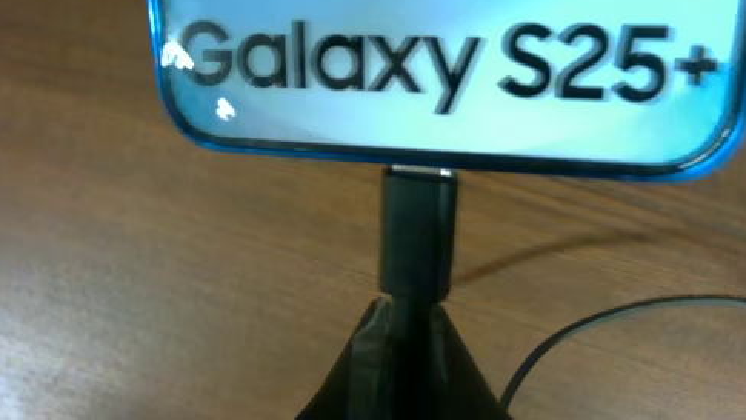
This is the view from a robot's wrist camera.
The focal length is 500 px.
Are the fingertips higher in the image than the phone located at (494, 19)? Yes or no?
no
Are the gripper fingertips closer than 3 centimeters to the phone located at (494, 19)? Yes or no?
no
